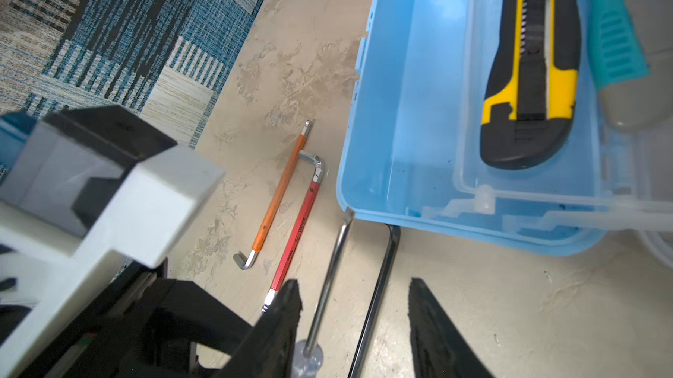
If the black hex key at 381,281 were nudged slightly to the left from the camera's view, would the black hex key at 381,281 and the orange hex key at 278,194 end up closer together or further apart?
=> closer together
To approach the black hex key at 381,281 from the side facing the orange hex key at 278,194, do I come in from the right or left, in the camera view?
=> left
